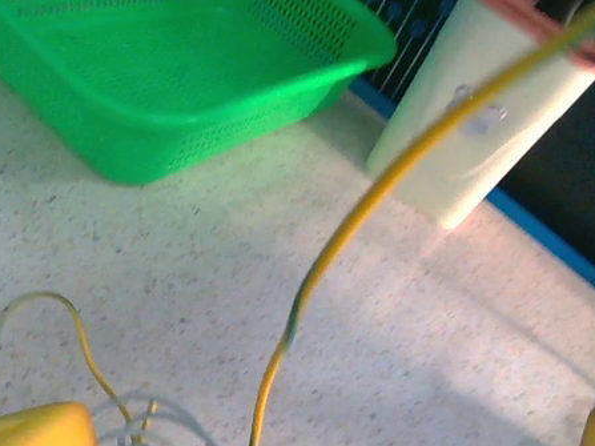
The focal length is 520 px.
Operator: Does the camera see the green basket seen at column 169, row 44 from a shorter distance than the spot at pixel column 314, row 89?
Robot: nope
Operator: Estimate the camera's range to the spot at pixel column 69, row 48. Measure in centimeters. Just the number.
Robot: 48.3
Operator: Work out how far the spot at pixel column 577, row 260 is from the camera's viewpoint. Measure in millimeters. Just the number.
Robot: 597
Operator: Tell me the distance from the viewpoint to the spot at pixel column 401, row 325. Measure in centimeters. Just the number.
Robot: 41.3
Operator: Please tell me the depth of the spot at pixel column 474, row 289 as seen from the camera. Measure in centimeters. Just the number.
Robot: 47.8
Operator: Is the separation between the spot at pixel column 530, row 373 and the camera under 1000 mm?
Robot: yep
